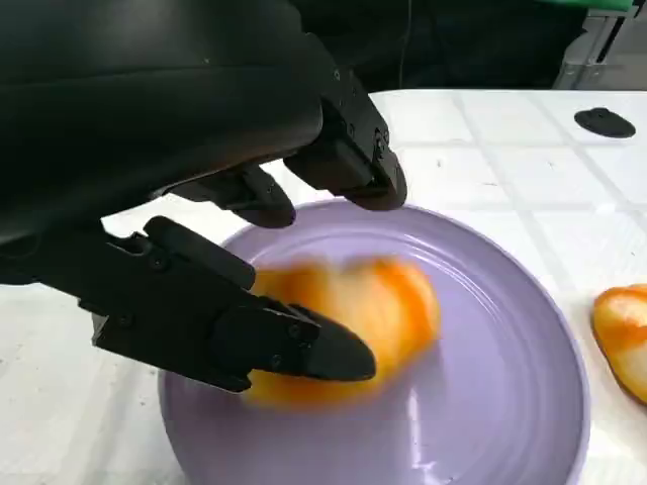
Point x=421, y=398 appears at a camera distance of 0.194 m.
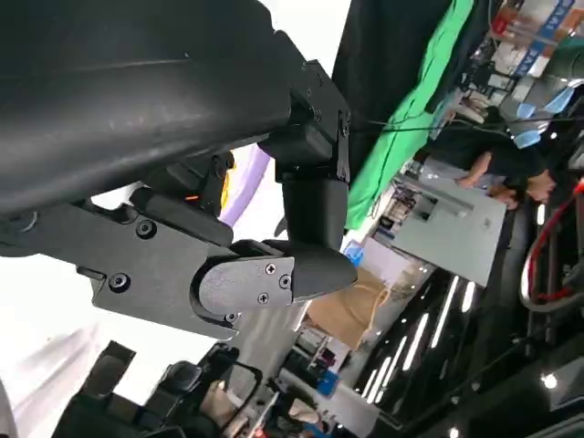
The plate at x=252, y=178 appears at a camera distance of 0.451 m.
